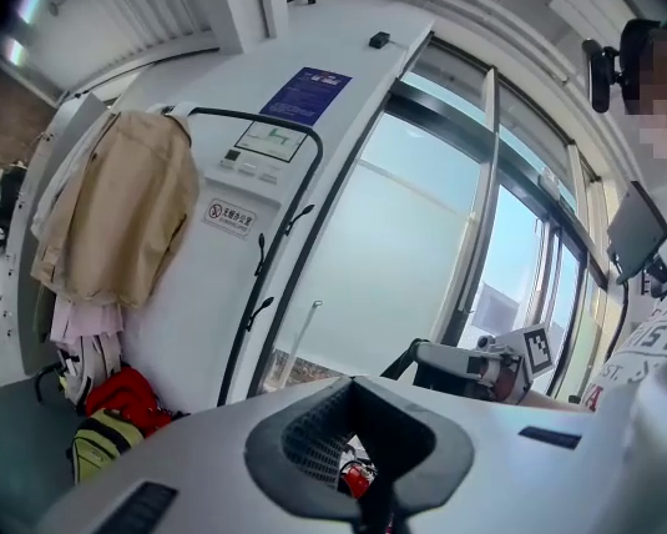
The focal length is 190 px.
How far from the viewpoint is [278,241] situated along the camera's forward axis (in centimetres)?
52.6

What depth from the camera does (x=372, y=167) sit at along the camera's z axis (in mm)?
1174

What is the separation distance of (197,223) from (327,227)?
2.211ft

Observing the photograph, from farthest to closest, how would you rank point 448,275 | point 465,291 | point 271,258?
point 448,275 → point 465,291 → point 271,258

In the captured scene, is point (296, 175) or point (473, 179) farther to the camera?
point (473, 179)

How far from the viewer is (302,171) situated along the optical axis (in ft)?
2.50

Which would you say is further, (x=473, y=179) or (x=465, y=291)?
(x=473, y=179)

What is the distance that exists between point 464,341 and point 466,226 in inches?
31.35

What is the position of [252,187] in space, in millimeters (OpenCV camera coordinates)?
(-341, -335, 747)

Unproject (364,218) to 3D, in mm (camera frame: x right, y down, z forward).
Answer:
(186, -294, 1122)

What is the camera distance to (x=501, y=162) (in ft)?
3.65

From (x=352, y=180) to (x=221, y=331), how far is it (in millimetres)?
1101

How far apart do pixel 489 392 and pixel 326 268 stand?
0.96m

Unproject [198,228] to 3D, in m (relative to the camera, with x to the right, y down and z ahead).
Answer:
(-0.614, -0.183, 0.773)

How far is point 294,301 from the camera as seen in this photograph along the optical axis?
41.24 inches

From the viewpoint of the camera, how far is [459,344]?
0.99 m

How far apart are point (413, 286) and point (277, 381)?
1094 mm

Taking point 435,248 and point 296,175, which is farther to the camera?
point 435,248

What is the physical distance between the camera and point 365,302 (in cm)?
105.7

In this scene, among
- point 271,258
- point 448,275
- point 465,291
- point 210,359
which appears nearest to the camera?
point 271,258

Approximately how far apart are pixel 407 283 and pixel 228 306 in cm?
94.9

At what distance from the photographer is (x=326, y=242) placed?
3.594ft

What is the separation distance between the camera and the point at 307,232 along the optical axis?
96.6 cm
